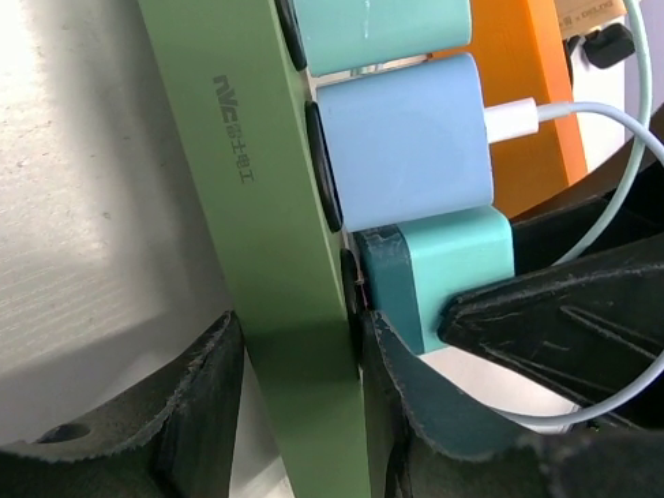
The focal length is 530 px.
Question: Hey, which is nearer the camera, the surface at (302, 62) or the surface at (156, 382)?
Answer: the surface at (156, 382)

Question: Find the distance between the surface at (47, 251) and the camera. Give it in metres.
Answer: 0.126 meters

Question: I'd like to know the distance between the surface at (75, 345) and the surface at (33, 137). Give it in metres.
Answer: 0.052 meters

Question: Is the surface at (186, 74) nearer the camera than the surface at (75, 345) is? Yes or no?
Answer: yes

